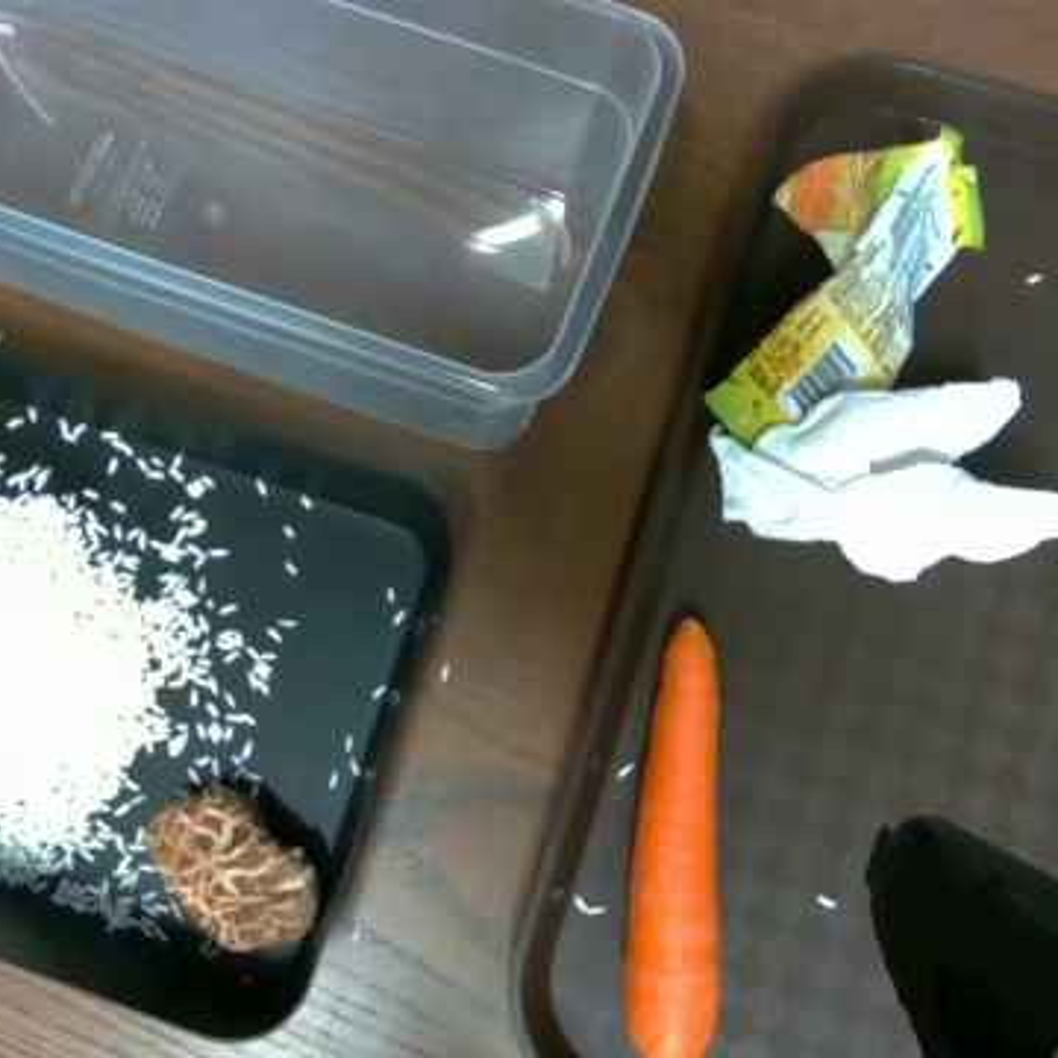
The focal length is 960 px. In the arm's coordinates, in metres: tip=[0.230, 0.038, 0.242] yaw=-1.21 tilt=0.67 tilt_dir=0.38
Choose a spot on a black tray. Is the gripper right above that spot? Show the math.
Black tray: pixel (224, 994)
Spot straight below the gripper: (435, 772)
Error right in the image ≈ -0.071 m
Error up in the image ≈ -0.074 m
Image right, in the arm's axes = (cos(yaw), sin(yaw)) = (cos(-1.21), sin(-1.21)) = (0.353, -0.936)
Image up, in the arm's axes = (-sin(yaw), cos(yaw)) = (0.936, 0.353)
Move = error right * image right + error up * image up = -0.071 * (0.353, -0.936) + (-0.074) * (0.936, 0.353) = (-0.094, 0.040) m
Target = tip + move = (0.230, 0.038) + (-0.094, 0.040) = (0.136, 0.078) m
Distance to move = sqrt((-0.094)^2 + 0.040^2) = 0.102 m
Lined up (within 0.02 m)? 0.102 >= 0.02, so no
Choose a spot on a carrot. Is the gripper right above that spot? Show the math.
Carrot: pixel (674, 974)
Spot straight below the gripper: (435, 772)
Error right in the image ≈ 0.075 m
Error up in the image ≈ -0.061 m
Image right, in the arm's axes = (cos(yaw), sin(yaw)) = (cos(-1.21), sin(-1.21)) = (0.353, -0.936)
Image up, in the arm's axes = (-sin(yaw), cos(yaw)) = (0.936, 0.353)
Move = error right * image right + error up * image up = 0.075 * (0.353, -0.936) + (-0.061) * (0.936, 0.353) = (-0.031, -0.092) m
Target = tip + move = (0.230, 0.038) + (-0.031, -0.092) = (0.199, -0.054) m
Distance to move = sqrt((-0.031)^2 + (-0.092)^2) = 0.097 m
Lined up (within 0.02 m)? 0.097 >= 0.02, so no
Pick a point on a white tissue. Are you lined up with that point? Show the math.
White tissue: pixel (844, 480)
Spot straight below the gripper: (435, 772)
Error right in the image ≈ 0.140 m
Error up in the image ≈ 0.099 m
Image right, in the arm's axes = (cos(yaw), sin(yaw)) = (cos(-1.21), sin(-1.21)) = (0.353, -0.936)
Image up, in the arm's axes = (-sin(yaw), cos(yaw)) = (0.936, 0.353)
Move = error right * image right + error up * image up = 0.140 * (0.353, -0.936) + 0.099 * (0.936, 0.353) = (0.142, -0.096) m
Target = tip + move = (0.230, 0.038) + (0.142, -0.096) = (0.372, -0.058) m
Distance to move = sqrt(0.142^2 + (-0.096)^2) = 0.171 m
Lined up (within 0.02 m)? 0.171 >= 0.02, so no
